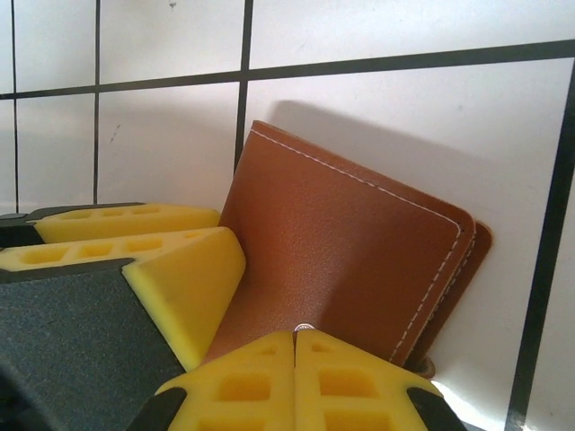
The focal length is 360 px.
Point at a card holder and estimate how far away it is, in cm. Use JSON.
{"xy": [356, 255], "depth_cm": 9.5}
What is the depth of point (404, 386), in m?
0.063
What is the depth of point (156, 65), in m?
0.157
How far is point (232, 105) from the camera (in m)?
0.135
